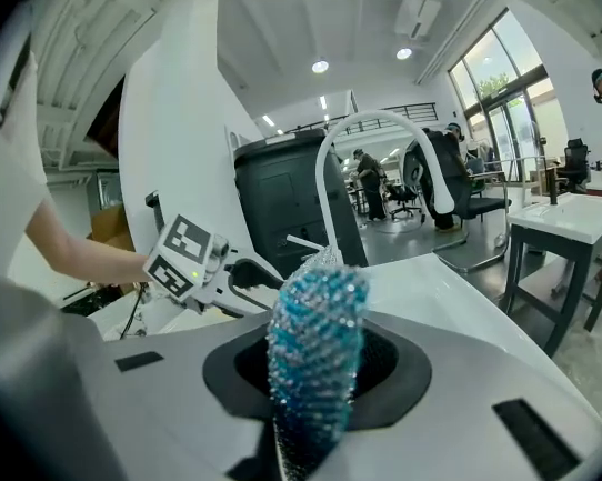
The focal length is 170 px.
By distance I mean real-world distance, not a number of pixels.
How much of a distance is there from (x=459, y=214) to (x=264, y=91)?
20.759 ft

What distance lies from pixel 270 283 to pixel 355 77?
6419 mm

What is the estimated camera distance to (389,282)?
34.4 cm

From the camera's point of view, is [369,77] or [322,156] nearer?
[322,156]

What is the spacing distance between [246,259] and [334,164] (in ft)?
2.200

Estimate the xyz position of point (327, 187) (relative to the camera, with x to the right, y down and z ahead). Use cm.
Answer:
(12.0, -25.1, 75.6)

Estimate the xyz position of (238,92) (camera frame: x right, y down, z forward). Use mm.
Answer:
(-2236, -4796, 4271)

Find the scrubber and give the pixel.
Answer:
(317, 350)

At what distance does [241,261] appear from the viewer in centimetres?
26.8

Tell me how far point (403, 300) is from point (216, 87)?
43.90 inches

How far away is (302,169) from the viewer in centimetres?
73.6

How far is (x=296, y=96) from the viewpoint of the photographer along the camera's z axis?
14.533 ft

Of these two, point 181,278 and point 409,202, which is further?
point 409,202

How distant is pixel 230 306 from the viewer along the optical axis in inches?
8.39

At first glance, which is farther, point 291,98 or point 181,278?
point 291,98

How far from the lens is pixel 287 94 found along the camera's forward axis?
173.80 inches

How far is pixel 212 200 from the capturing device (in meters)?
0.569

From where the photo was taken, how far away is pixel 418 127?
0.168m
